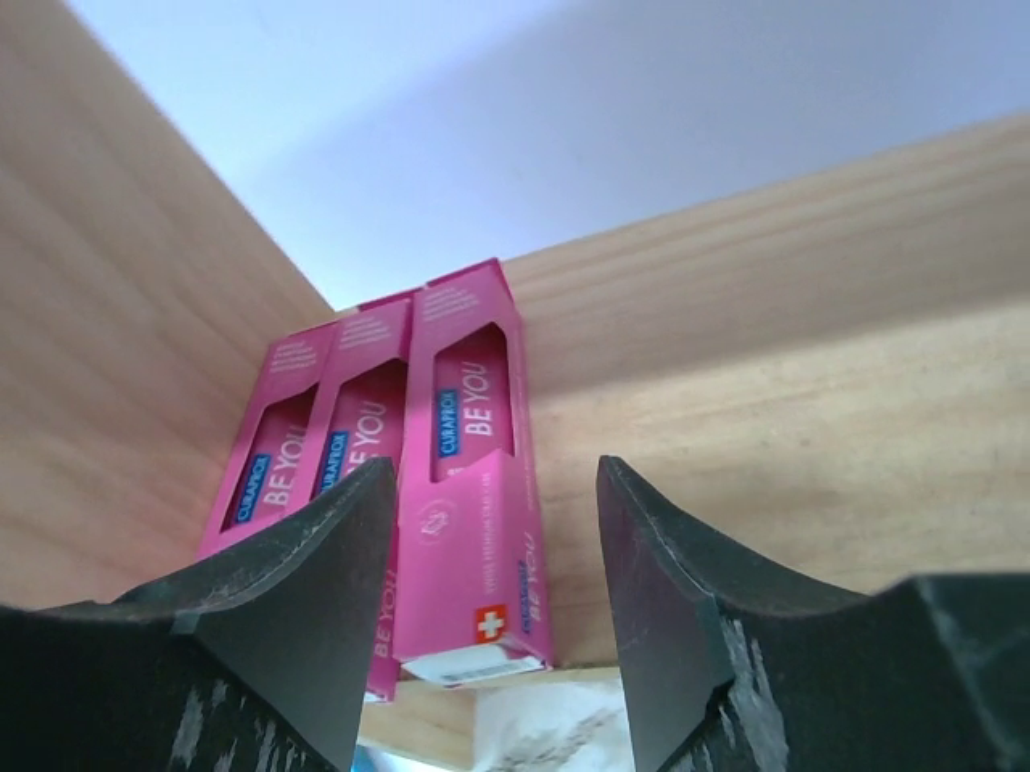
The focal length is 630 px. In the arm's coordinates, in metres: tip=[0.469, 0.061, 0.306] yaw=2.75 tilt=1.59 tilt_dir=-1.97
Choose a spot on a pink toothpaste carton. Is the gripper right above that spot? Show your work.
Pink toothpaste carton: pixel (259, 491)
Where the gripper would land: (595, 593)
Error right in the picture ≈ -0.122 m
Error up in the picture ≈ 0.050 m
Picture right, in the arm's axes = (cos(yaw), sin(yaw)) = (cos(2.75), sin(2.75)) = (-0.924, 0.382)
Picture up, in the arm's axes = (-sin(yaw), cos(yaw)) = (-0.382, -0.924)
Move = error right * picture right + error up * picture up = -0.122 * (-0.924, 0.382) + 0.050 * (-0.382, -0.924) = (0.094, -0.093) m
Goal = tip + move = (0.469, 0.061) + (0.094, -0.093) = (0.563, -0.032) m
Distance to move = sqrt(0.094^2 + (-0.093)^2) = 0.132 m
Lined up (within 0.02 m)? 0.132 >= 0.02, so no
